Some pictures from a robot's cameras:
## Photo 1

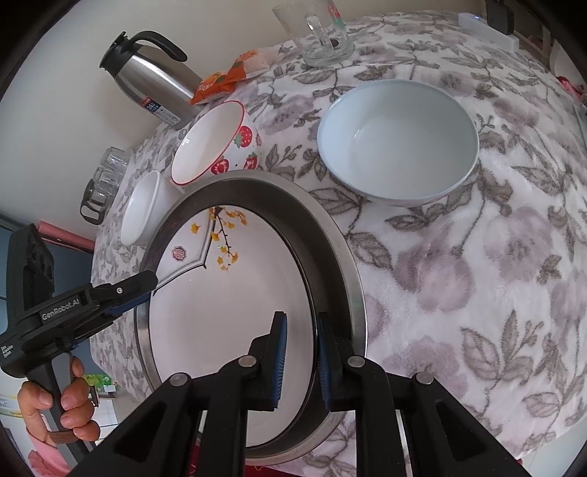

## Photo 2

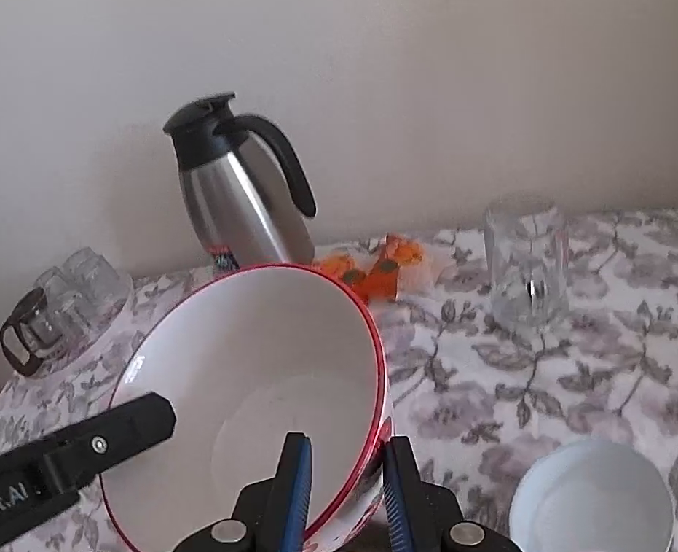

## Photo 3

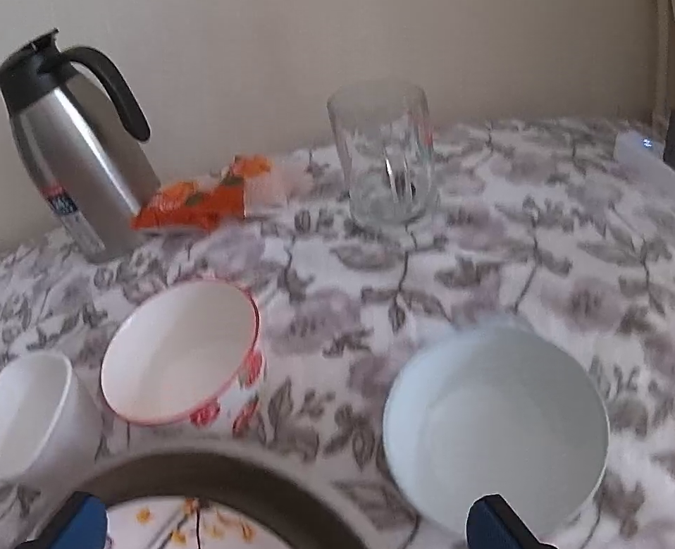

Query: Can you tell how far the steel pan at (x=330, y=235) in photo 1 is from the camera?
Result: The steel pan at (x=330, y=235) in photo 1 has a depth from the camera of 12.1 cm.
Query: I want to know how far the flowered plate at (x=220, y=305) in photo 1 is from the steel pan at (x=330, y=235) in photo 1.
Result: The vector from the flowered plate at (x=220, y=305) in photo 1 to the steel pan at (x=330, y=235) in photo 1 has a length of 11.0 cm.
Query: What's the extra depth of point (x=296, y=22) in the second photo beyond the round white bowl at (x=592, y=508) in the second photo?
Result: Point (x=296, y=22) in the second photo sits deeper in the scene than the round white bowl at (x=592, y=508) in the second photo, by 24.8 cm.
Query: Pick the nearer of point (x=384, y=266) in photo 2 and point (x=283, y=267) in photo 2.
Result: Depth-wise, of point (x=384, y=266) in photo 2 and point (x=283, y=267) in photo 2, the nearer is point (x=283, y=267) in photo 2.
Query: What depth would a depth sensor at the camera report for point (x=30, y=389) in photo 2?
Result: Seen from the camera, point (x=30, y=389) in photo 2 lies at a depth of 62.8 cm.
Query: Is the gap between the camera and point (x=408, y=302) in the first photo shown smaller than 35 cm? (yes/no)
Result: Yes
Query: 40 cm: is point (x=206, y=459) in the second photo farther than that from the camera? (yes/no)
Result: No
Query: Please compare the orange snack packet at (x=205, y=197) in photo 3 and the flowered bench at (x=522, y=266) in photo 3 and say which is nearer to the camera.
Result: Between the orange snack packet at (x=205, y=197) in photo 3 and the flowered bench at (x=522, y=266) in photo 3, the one more in the foreground is the flowered bench.
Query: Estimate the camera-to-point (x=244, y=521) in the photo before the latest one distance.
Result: Point (x=244, y=521) in the photo before the latest one has a depth from the camera of 8.1 cm.
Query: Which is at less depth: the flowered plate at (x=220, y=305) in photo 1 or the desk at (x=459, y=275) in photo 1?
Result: Comparing the flowered plate at (x=220, y=305) in photo 1 with the desk at (x=459, y=275) in photo 1, the nearer to the camera is the desk.
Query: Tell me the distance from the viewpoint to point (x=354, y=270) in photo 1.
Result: The distance from the camera to point (x=354, y=270) in photo 1 is 11.3 cm.
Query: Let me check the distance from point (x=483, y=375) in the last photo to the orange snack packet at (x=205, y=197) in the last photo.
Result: The orange snack packet at (x=205, y=197) in the last photo lies at a distance from point (x=483, y=375) in the last photo of about 33.0 cm.
